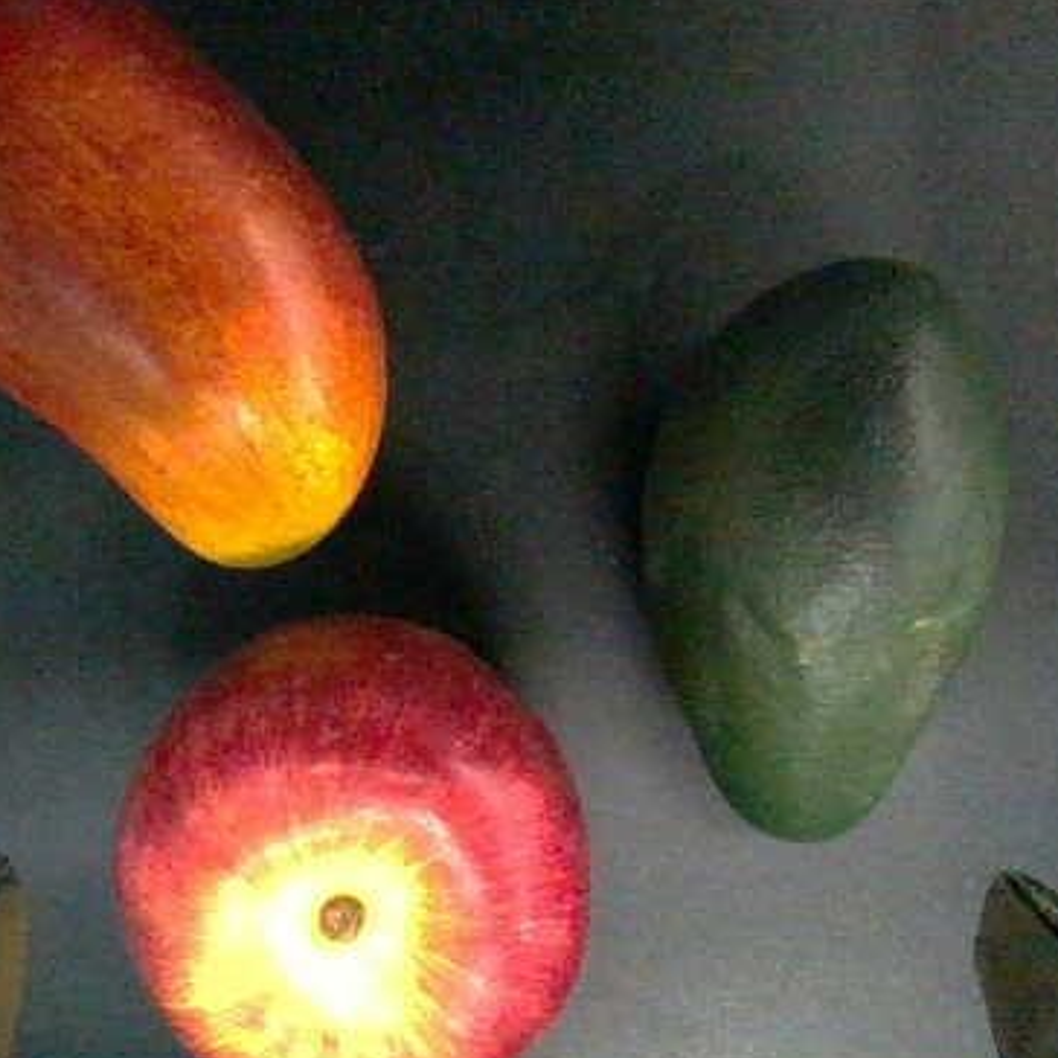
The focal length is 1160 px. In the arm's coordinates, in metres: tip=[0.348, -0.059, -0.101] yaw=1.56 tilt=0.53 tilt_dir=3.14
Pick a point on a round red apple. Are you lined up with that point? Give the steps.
Round red apple: pixel (353, 867)
Spot straight below the gripper: (458, 809)
Offset right in the image ≈ -0.015 m
Offset up in the image ≈ -0.009 m
Image right, in the arm's axes = (cos(yaw), sin(yaw)) = (cos(1.56), sin(1.56)) = (0.011, 1.000)
Image up, in the arm's axes = (-sin(yaw), cos(yaw)) = (-1.000, 0.011)
Move = offset right * image right + offset up * image up = -0.015 * (0.011, 1.000) + (-0.009) * (-1.000, 0.011) = (0.009, -0.015) m
New position = tip + move = (0.348, -0.059) + (0.009, -0.015) = (0.357, -0.074) m
Distance to move = sqrt(0.009^2 + (-0.015)^2) = 0.017 m
Lined up (within 0.02 m)? 0.017 < 0.02, so yes
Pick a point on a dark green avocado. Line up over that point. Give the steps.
Dark green avocado: pixel (826, 547)
Spot straight below the gripper: (458, 809)
Offset right in the image ≈ 0.055 m
Offset up in the image ≈ 0.039 m
Image right, in the arm's axes = (cos(yaw), sin(yaw)) = (cos(1.56), sin(1.56)) = (0.011, 1.000)
Image up, in the arm's axes = (-sin(yaw), cos(yaw)) = (-1.000, 0.011)
Move = offset right * image right + offset up * image up = 0.055 * (0.011, 1.000) + 0.039 * (-1.000, 0.011) = (-0.038, 0.055) m
New position = tip + move = (0.348, -0.059) + (-0.038, 0.055) = (0.310, -0.004) m
Distance to move = sqrt((-0.038)^2 + 0.055^2) = 0.067 m
Lined up before moving (within 0.02 m)? 0.067 >= 0.02, so no
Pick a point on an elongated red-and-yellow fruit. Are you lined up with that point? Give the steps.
Elongated red-and-yellow fruit: pixel (117, 228)
Spot straight below the gripper: (458, 809)
Offset right in the image ≈ -0.052 m
Offset up in the image ≈ 0.083 m
Image right, in the arm's axes = (cos(yaw), sin(yaw)) = (cos(1.56), sin(1.56)) = (0.011, 1.000)
Image up, in the arm's axes = (-sin(yaw), cos(yaw)) = (-1.000, 0.011)
Move = offset right * image right + offset up * image up = -0.052 * (0.011, 1.000) + 0.083 * (-1.000, 0.011) = (-0.084, -0.051) m
New position = tip + move = (0.348, -0.059) + (-0.084, -0.051) = (0.264, -0.110) m
Distance to move = sqrt((-0.084)^2 + (-0.051)^2) = 0.098 m
Lined up (within 0.02 m)? 0.098 >= 0.02, so no
